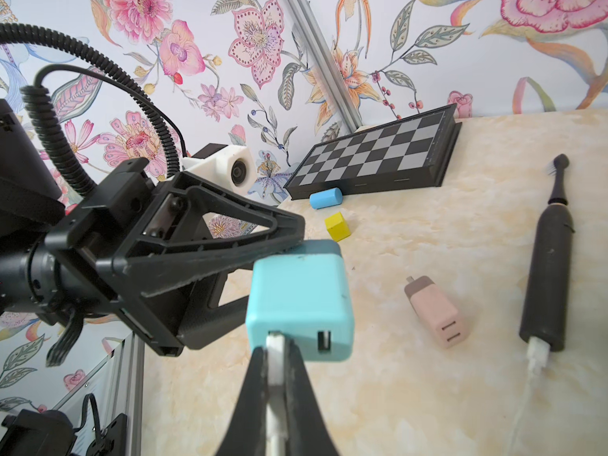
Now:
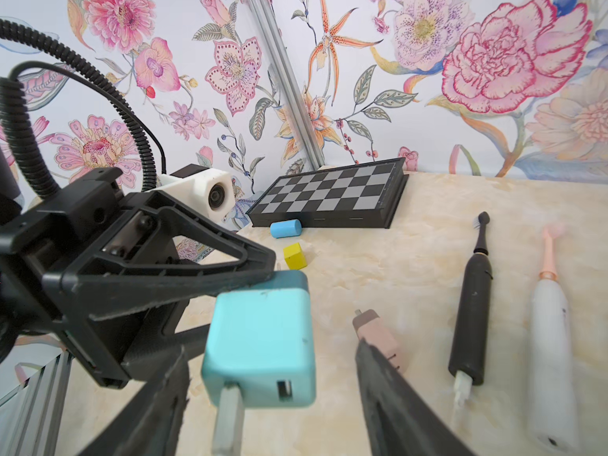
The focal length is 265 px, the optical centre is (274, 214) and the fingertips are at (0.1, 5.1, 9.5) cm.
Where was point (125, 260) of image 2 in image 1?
[164, 240]
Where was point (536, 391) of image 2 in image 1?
out of view
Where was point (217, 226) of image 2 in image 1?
[244, 199]
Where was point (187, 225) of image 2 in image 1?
[215, 202]
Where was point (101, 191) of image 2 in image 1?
[133, 182]
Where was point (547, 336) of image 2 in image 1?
out of view
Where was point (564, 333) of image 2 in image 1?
out of view
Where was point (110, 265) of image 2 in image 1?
[152, 246]
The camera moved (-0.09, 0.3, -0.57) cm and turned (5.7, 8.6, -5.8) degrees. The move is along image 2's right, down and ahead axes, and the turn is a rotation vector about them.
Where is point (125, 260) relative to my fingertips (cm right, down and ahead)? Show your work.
Same point in image 1: (164, 240)
Lens distortion: small, but non-square pixels can throw off triangulation
Depth by eye ~ 11.8 cm
Right of the camera ~ -6.7 cm
Down from the camera ~ 1.9 cm
From the fingertips = (right, down, depth) - fingertips = (-6.7, 1.9, 11.8) - (0.1, 5.1, 9.5) = (-6.8, -3.2, 2.3) cm
Would the fingertips close on that exact spot? no
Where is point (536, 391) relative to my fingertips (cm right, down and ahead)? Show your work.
Same point in image 1: out of view, so can't triangulate
Depth by eye ~ 19.3 cm
Right of the camera ~ 19.2 cm
Down from the camera ~ 12.1 cm
From the fingertips = (right, down, depth) - fingertips = (19.2, 12.1, 19.3) - (0.1, 5.1, 9.5) = (19.1, 7.0, 9.8) cm
Would the fingertips close on that exact spot? no
